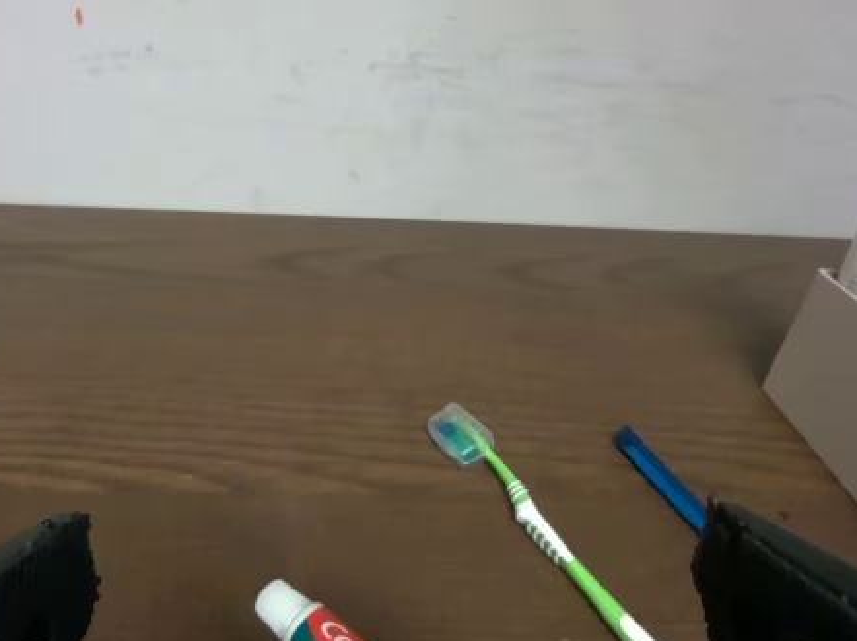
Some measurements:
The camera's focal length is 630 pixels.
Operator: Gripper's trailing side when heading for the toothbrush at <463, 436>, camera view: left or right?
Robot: Left.
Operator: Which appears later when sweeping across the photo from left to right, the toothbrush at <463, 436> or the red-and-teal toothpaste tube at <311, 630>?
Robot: The toothbrush.
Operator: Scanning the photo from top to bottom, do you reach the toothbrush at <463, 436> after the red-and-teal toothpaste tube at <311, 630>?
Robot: No.
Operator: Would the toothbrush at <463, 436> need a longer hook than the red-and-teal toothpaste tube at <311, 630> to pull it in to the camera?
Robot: Yes.
